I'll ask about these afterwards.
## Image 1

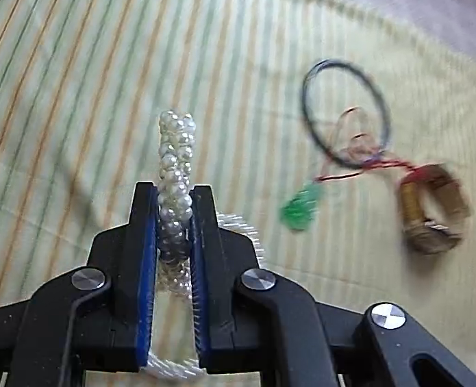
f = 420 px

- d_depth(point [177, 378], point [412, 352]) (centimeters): 11
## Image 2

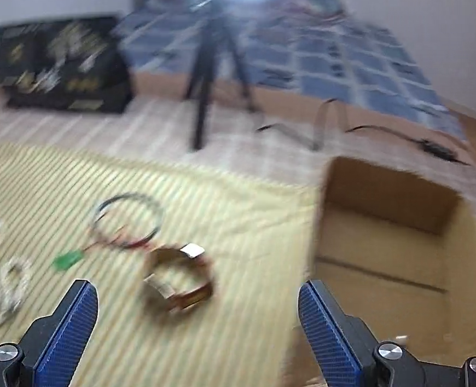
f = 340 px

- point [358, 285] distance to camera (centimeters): 29
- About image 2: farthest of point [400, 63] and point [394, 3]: point [394, 3]
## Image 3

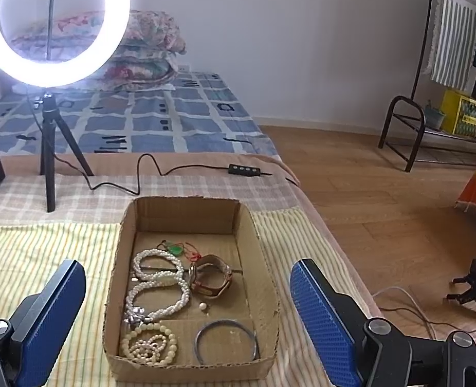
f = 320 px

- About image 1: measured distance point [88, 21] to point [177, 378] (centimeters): 17
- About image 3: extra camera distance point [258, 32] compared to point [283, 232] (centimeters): 107
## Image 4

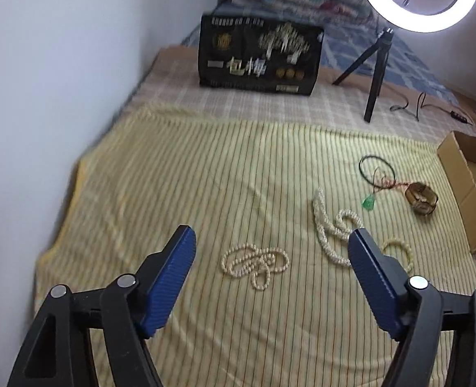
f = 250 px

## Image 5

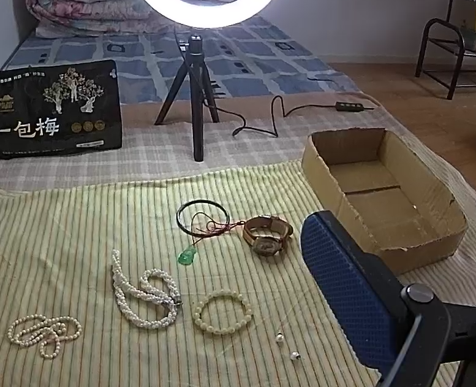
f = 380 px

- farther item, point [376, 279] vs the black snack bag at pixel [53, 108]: black snack bag at pixel [53, 108]
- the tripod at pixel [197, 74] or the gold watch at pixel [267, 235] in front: gold watch
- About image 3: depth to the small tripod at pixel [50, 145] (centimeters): 47
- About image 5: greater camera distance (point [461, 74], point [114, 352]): point [461, 74]
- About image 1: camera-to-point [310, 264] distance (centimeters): 22
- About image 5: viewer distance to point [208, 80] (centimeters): 64
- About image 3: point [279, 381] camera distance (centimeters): 30
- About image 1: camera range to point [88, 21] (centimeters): 18
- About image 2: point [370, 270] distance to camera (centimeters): 30
